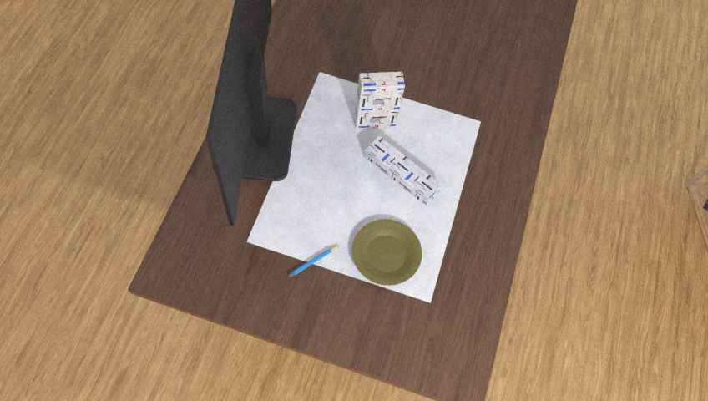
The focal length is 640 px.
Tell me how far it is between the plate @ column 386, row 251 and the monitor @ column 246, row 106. 0.43 m
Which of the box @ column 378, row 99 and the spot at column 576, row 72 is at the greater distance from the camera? the spot at column 576, row 72
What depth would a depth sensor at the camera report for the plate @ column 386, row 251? 1.40 m
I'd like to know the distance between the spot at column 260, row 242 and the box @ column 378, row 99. 0.41 m
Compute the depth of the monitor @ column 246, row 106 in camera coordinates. 1.28 m
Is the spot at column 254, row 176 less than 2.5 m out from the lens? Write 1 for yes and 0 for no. 1
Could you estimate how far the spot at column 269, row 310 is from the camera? 1.33 m
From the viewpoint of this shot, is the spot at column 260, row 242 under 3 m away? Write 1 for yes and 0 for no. 1
